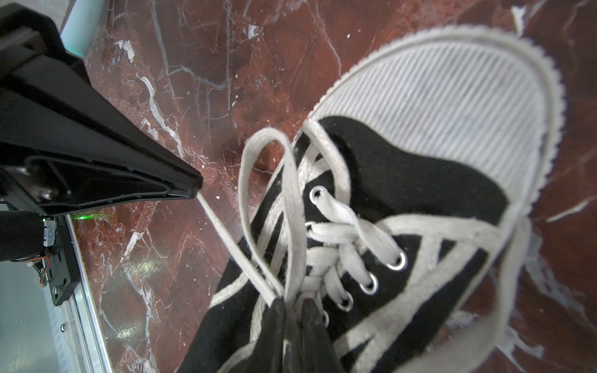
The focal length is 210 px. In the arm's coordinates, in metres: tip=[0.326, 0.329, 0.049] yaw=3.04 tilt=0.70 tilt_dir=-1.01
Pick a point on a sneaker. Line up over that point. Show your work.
Sneaker: at (415, 165)
Going straight down, the gripper lands at: (288, 308)
Gap right in the picture ~ 0.050 m
Gap up in the picture ~ 0.057 m
Picture right, in the arm's axes = (cos(yaw), sin(yaw)) = (cos(3.04), sin(3.04)) = (-0.995, 0.101)
Picture up, in the arm's axes = (-sin(yaw), cos(yaw)) = (-0.101, -0.995)
Move = gap right * picture right + gap up * picture up = 0.050 * (-0.995, 0.101) + 0.057 * (-0.101, -0.995) = (-0.056, -0.052) m
Goal = tip + move = (0.326, 0.329) + (-0.056, -0.052) = (0.270, 0.277) m
Length of the move = sqrt((-0.056)**2 + (-0.052)**2) = 0.076 m
Lined up before moving (within 0.02 m)? 0.076 >= 0.02, so no
